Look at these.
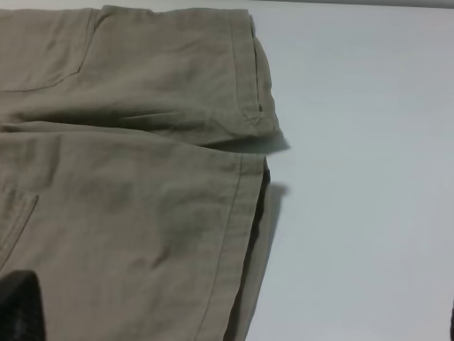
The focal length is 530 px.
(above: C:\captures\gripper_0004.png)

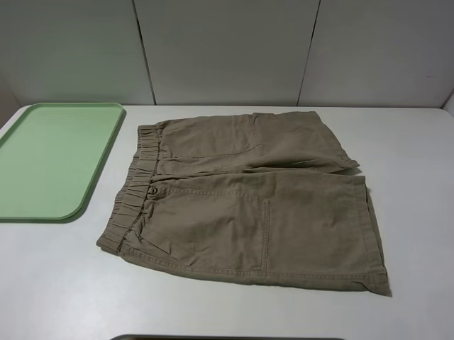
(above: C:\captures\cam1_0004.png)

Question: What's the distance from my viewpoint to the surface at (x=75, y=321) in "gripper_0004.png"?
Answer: 38.9cm

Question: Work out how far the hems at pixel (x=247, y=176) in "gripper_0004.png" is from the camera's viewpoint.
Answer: 45.4cm

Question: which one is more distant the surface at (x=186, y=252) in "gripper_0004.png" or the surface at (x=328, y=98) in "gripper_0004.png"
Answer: The surface at (x=328, y=98) in "gripper_0004.png"

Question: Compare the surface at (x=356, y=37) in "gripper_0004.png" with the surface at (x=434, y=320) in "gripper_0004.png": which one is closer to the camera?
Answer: The surface at (x=434, y=320) in "gripper_0004.png"

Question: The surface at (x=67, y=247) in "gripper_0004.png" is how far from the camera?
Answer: 42.8cm

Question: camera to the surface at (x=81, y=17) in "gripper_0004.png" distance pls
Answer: 63.1cm

